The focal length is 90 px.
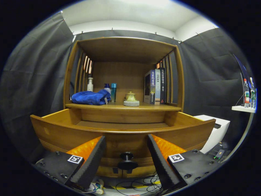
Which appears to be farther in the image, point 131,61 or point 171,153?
point 131,61

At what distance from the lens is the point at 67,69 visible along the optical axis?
1.141 ft

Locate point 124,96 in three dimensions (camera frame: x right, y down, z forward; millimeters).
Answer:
(-51, -20, 750)

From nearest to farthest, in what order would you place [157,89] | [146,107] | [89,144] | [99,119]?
[89,144] → [146,107] → [99,119] → [157,89]

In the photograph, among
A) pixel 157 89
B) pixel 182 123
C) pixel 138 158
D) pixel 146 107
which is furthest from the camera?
pixel 157 89

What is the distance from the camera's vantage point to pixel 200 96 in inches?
45.80

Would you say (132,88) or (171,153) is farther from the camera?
(132,88)

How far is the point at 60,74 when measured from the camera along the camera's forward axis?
0.939 metres

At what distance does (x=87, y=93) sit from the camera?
475 millimetres

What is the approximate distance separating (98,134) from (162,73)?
56.6 centimetres

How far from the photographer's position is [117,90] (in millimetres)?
745

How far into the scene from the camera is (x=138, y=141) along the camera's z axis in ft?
0.508

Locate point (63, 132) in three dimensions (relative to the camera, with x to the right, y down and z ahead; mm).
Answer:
(-150, 88, 142)

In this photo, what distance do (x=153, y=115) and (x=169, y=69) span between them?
0.346 metres

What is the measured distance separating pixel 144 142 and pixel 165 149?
6.9cm

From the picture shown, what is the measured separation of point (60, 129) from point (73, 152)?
4.27 inches

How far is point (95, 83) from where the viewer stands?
0.731 meters

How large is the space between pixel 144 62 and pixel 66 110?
713mm

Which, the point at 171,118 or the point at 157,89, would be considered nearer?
the point at 171,118

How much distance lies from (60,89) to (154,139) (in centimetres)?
132.2

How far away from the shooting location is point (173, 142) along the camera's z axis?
0.542 feet

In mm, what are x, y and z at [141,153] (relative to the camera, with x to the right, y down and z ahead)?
(26, 136, 155)

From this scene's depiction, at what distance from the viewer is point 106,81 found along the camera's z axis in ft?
2.420
